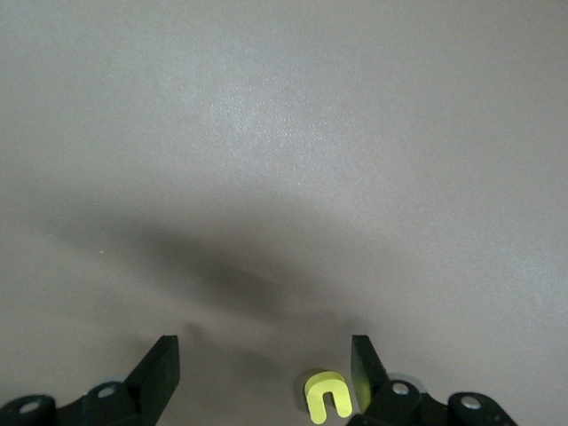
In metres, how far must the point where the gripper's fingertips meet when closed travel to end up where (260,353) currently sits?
0.024

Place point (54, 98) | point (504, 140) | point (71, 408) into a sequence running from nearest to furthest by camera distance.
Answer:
point (71, 408), point (54, 98), point (504, 140)

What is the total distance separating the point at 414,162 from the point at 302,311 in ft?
0.323

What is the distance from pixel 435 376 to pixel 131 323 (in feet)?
0.559

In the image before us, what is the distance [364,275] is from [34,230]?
16.9 cm

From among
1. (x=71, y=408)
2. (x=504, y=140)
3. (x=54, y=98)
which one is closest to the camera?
(x=71, y=408)

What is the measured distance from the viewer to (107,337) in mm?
177

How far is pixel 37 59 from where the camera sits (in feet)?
0.526

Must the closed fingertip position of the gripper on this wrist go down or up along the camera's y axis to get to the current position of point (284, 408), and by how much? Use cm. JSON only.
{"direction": "down", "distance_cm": 4.4}

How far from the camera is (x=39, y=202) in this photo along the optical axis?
0.167 meters

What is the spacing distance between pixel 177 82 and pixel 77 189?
0.236 feet

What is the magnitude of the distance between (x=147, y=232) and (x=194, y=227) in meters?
0.024

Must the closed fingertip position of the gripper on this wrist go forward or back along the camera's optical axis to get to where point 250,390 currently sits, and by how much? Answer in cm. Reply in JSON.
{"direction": "forward", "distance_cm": 2.2}

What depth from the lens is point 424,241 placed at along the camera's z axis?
0.186 meters

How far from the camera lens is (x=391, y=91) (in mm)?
176

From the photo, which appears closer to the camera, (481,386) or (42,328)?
(42,328)

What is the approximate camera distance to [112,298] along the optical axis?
0.573ft

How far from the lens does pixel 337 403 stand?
18.6 centimetres

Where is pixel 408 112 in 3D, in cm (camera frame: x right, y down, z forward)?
(6.3, -5.4, 17.8)

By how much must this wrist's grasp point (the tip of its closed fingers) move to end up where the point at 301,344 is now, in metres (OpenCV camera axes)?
(0.018, 0.007, 0.022)

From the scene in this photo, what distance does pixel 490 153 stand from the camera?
0.184 metres

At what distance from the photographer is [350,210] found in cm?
18.1

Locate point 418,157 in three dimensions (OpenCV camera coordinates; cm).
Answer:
(6.9, -3.1, 18.1)

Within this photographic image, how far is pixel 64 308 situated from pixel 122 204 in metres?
0.061

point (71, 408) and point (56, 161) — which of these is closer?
point (71, 408)

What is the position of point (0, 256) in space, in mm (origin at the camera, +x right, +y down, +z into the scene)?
(-141, 19, 168)

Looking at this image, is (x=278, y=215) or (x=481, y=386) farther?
(x=481, y=386)
